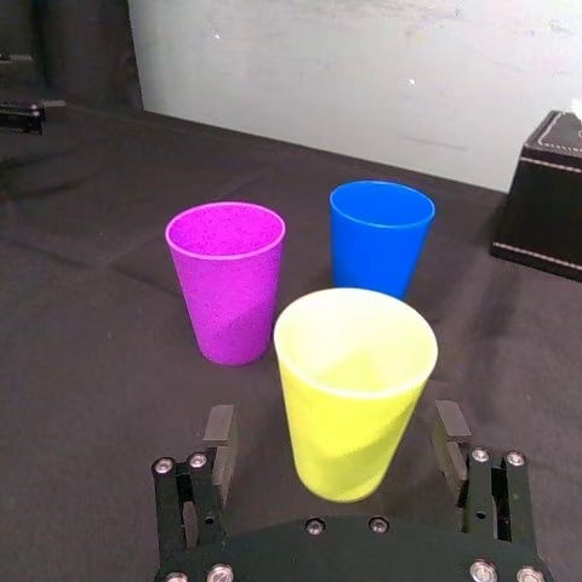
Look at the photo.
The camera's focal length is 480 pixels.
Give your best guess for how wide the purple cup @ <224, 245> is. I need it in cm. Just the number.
5

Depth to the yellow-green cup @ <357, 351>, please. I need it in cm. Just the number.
22

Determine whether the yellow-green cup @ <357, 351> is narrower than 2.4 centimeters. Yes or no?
no

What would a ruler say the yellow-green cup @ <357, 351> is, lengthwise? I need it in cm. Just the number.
9

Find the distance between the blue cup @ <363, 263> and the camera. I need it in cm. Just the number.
28

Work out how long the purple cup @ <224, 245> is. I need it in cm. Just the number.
9

